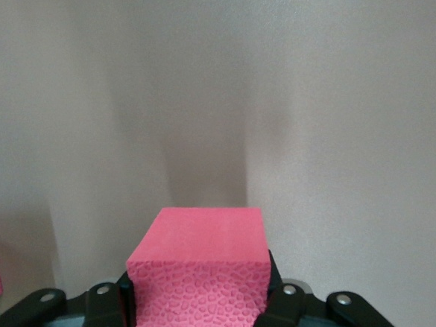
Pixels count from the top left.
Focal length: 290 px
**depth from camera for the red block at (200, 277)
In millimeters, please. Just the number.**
118

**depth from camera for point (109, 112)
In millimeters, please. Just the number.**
251

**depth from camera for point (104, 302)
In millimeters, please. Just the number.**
106

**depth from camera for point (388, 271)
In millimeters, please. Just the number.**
240

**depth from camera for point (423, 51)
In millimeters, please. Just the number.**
210

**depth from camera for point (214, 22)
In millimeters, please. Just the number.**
227

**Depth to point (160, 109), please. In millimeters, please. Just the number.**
244

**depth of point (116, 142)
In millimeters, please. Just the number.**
254

